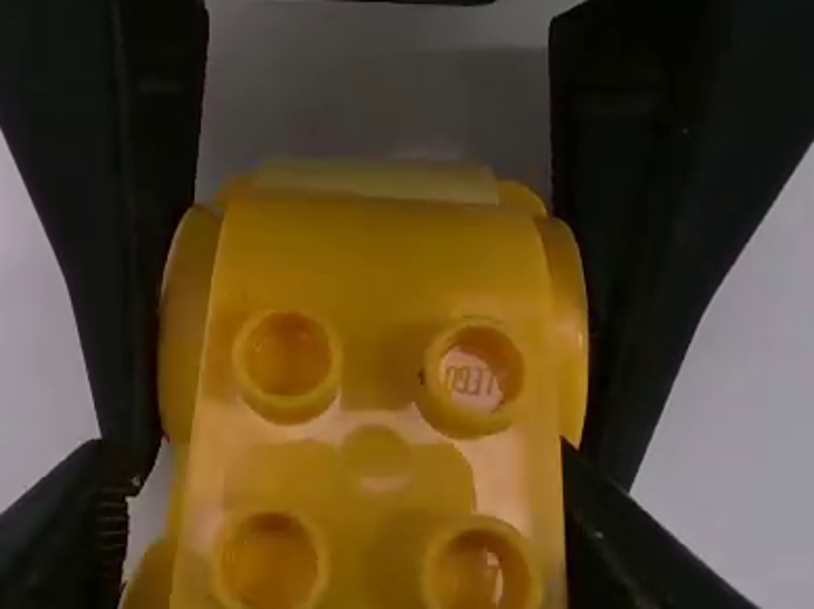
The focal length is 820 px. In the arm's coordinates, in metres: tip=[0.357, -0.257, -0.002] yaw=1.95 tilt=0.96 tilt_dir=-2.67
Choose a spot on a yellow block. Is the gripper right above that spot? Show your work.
Yellow block: at (383, 461)
Going straight down, the gripper lands at: (317, 480)
Error right in the picture: about 0.010 m
Error up in the picture: about -0.003 m
Picture right, in the arm's axes = (cos(yaw), sin(yaw)) = (cos(1.95), sin(1.95)) = (-0.370, 0.929)
Picture up, in the arm's axes = (-sin(yaw), cos(yaw)) = (-0.929, -0.370)
Move = error right * picture right + error up * picture up = 0.010 * (-0.370, 0.929) + (-0.003) * (-0.929, -0.370) = (-0.001, 0.010) m
Goal = tip + move = (0.357, -0.257) + (-0.001, 0.010) = (0.356, -0.247) m
Distance to move = sqrt((-0.001)^2 + 0.010^2) = 0.010 m
Lined up (within 0.02 m)? 0.010 < 0.02, so yes
